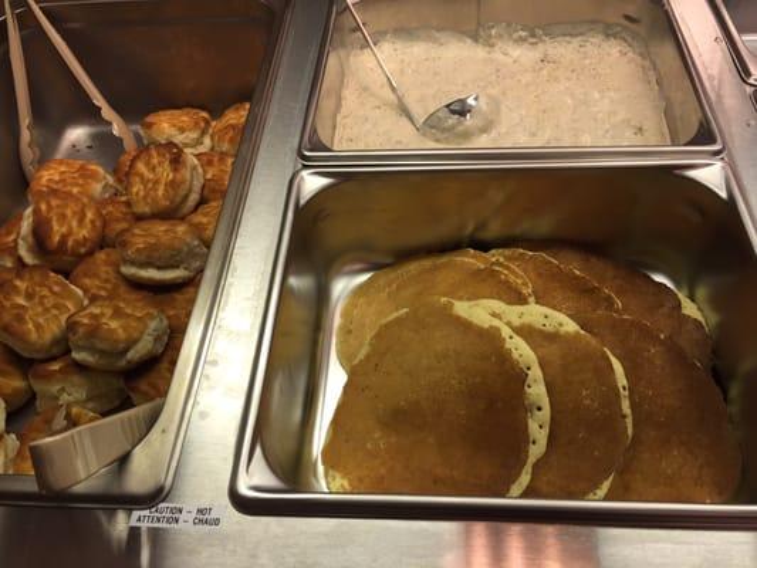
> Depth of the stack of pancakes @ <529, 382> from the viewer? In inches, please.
Estimated at 26.9 in.
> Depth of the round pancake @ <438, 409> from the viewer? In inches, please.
Estimated at 27.2 in.
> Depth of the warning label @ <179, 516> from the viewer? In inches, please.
Estimated at 24.5 in.
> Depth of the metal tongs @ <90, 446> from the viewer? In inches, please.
Estimated at 23.4 in.
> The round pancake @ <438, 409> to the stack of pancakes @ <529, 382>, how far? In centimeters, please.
It comes to 6.4 cm.
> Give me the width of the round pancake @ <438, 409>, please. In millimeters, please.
Just about 153 mm.
